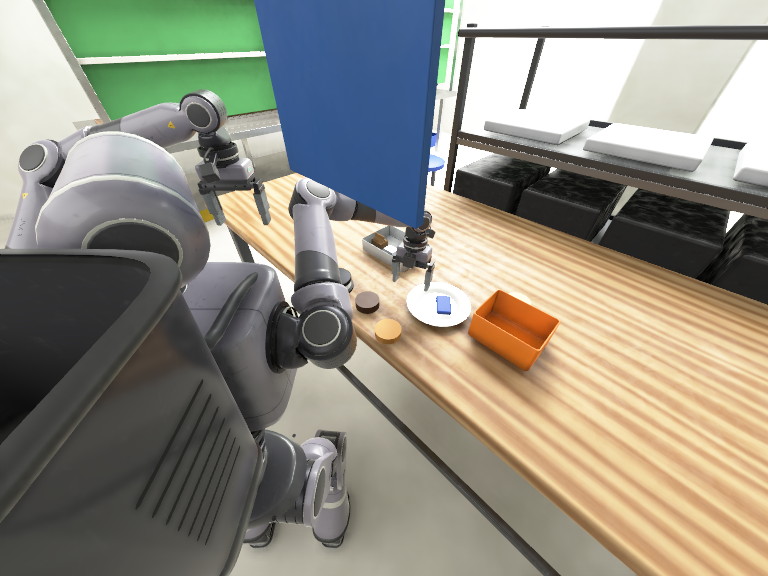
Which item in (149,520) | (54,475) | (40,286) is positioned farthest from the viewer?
(40,286)

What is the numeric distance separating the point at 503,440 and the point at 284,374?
0.475m

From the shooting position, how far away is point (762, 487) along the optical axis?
547 millimetres

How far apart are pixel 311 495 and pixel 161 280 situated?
0.586m

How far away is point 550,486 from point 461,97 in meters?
1.469

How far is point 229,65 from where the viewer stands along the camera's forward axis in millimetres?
2393

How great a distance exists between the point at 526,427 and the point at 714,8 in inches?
96.73

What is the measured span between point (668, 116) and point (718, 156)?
2.913 ft

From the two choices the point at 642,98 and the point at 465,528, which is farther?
the point at 642,98

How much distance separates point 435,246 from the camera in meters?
1.166

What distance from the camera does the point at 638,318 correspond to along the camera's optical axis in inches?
34.30

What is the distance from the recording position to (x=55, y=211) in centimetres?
24.3

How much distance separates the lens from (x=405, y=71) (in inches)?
11.44

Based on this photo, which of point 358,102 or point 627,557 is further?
point 627,557

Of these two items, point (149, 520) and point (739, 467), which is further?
point (739, 467)

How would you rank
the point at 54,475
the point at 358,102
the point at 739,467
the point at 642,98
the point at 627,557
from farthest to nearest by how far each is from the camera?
1. the point at 642,98
2. the point at 739,467
3. the point at 627,557
4. the point at 358,102
5. the point at 54,475

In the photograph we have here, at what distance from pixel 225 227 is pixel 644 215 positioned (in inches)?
128.53

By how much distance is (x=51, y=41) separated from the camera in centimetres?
277.8

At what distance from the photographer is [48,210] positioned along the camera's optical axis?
0.242 meters

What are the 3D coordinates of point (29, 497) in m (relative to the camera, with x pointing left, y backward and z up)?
(0.160, -0.129, -0.094)

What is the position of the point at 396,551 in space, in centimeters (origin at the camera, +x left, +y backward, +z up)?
(-4.8, -110.9, -101.9)

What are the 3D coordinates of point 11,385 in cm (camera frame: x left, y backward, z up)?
(46.7, -35.9, -12.2)

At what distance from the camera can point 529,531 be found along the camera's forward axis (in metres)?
1.153
